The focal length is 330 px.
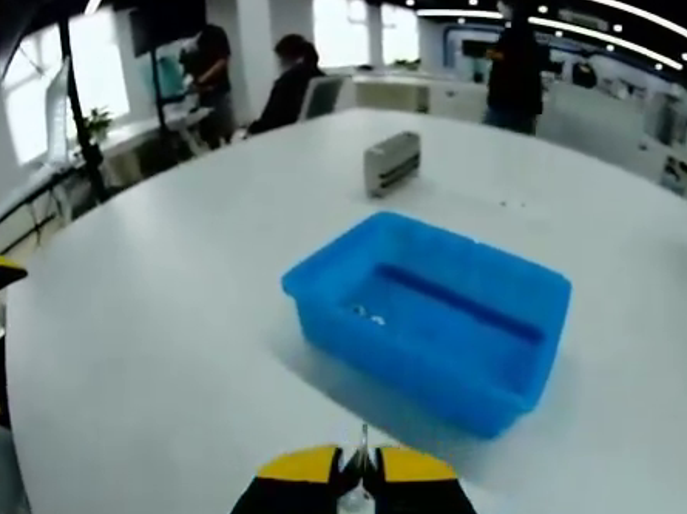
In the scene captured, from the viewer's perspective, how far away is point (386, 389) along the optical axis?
19.7cm

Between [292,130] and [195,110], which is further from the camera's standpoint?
[195,110]

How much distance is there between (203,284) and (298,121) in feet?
4.871

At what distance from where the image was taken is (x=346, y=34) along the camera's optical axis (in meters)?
4.211

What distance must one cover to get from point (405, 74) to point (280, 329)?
458.4 centimetres

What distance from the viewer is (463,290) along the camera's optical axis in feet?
0.834

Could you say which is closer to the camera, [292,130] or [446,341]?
[446,341]

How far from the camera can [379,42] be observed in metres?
4.632

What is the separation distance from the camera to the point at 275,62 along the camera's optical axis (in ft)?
9.715

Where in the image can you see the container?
[428,317]

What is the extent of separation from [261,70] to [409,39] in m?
3.355

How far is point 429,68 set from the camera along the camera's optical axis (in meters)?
5.212

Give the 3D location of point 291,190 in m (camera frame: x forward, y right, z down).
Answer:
(0.477, -0.078, -0.099)

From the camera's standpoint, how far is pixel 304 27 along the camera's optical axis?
308.7 centimetres

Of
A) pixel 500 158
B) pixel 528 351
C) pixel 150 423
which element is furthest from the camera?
pixel 500 158

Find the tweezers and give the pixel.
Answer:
(363, 442)

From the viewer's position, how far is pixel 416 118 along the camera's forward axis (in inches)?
36.38

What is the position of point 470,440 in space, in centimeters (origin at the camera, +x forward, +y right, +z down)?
(16.0, 7.4, 10.7)

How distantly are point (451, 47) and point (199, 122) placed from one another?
5.186m
